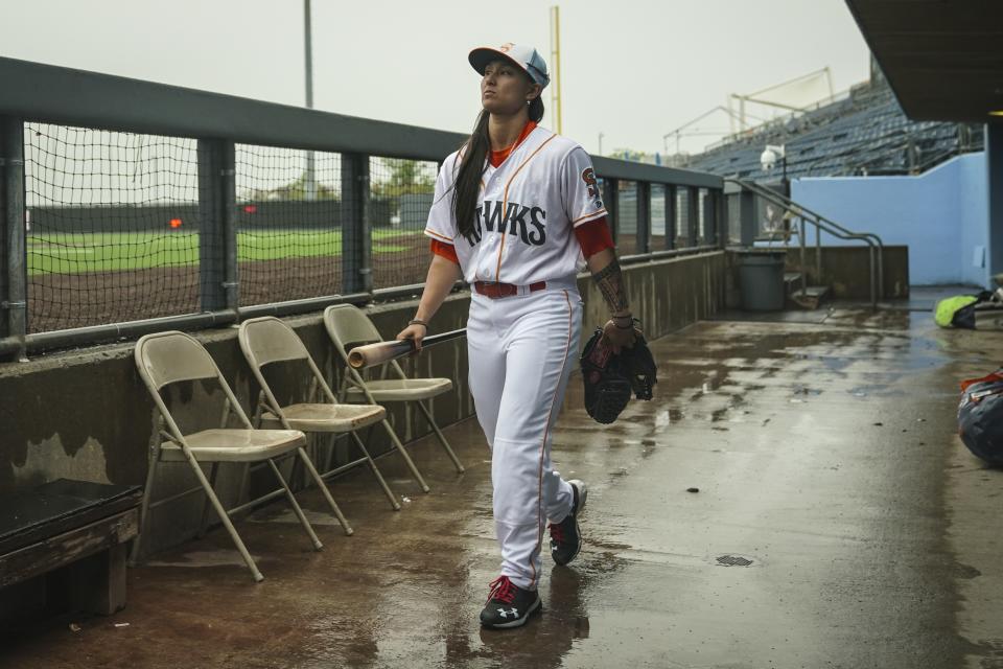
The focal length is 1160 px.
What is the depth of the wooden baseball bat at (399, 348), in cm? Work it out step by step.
Edge pixels: (347, 360), (465, 335)
True size ≈ 39.7 cm
Size in the image = √((465 − 347)² + (360 − 335)²) = 121 px
Distance = focal length × true size ÷ size in the image = 1160 × 39.7 ÷ 121 = 380.6 cm
